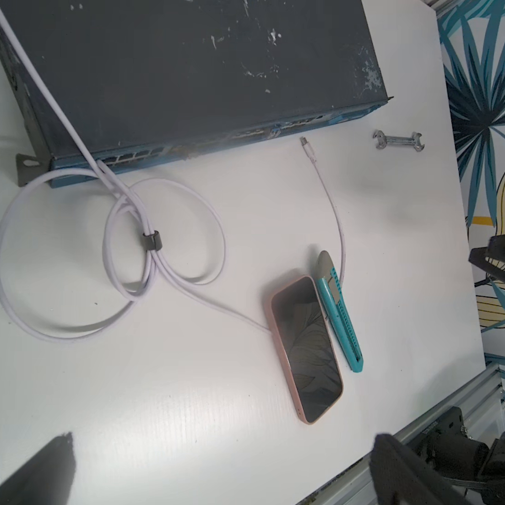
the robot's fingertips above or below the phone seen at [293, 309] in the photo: below
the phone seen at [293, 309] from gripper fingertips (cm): 26.2
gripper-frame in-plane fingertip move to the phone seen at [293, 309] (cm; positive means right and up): 8.1, -10.2
